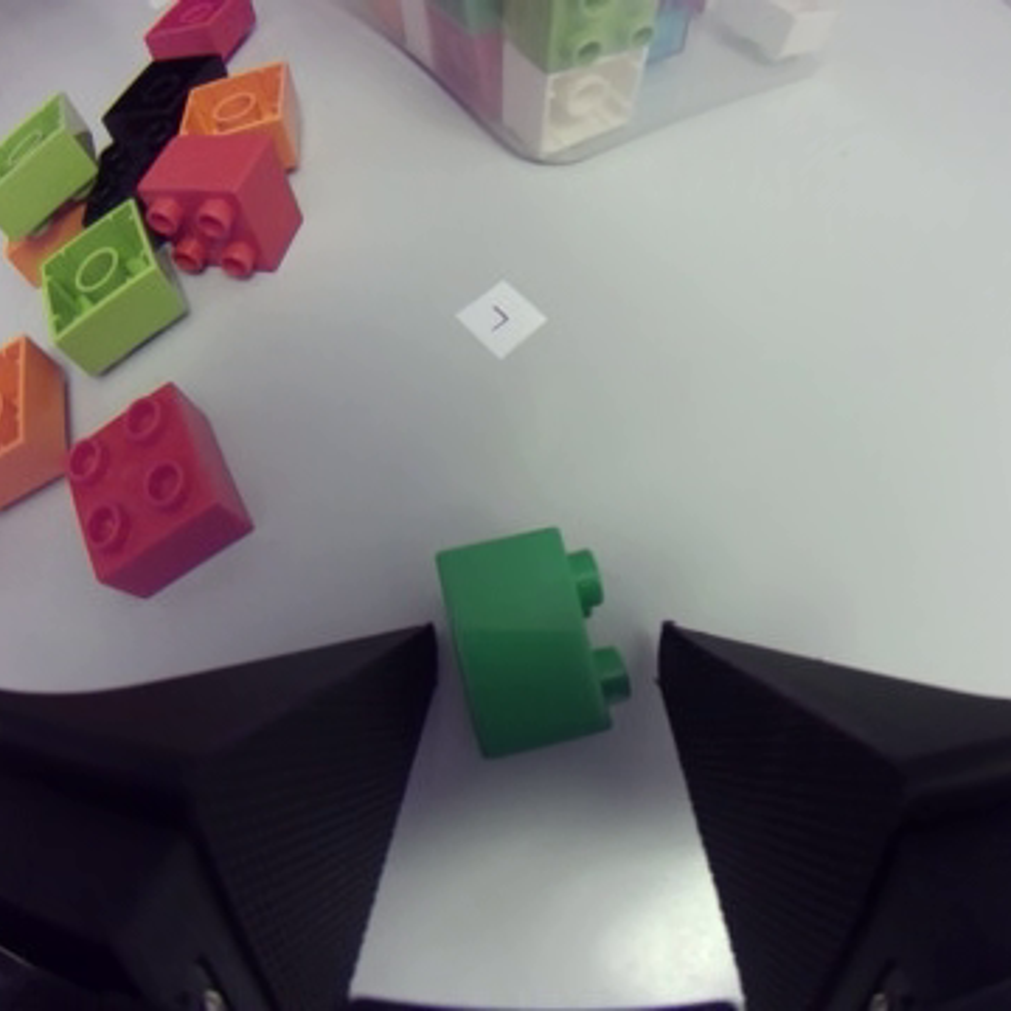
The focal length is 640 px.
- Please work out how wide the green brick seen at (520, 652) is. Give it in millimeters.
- 19 mm
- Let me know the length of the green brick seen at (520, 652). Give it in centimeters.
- 3.1 cm
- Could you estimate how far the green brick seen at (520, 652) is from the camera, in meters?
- 0.089 m
